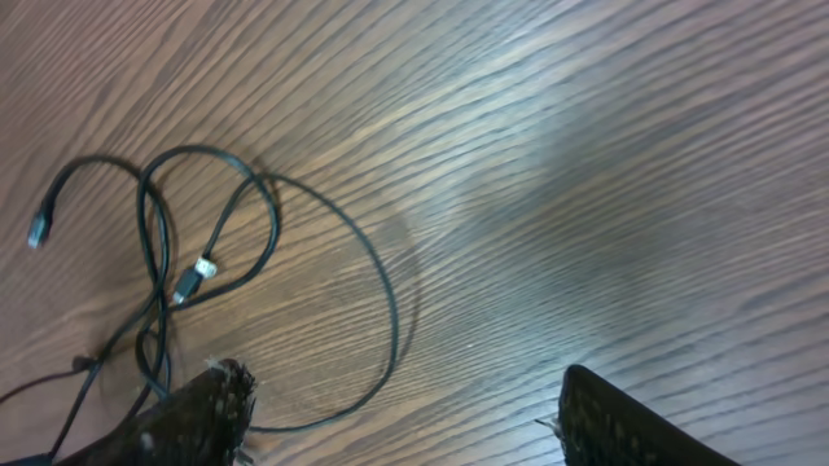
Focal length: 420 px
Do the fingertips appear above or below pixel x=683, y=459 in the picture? above
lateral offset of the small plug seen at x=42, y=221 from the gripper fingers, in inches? left: 12 inches
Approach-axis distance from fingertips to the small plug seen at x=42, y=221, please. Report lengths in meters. approx. 0.23 meters
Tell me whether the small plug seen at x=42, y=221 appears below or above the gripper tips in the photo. above
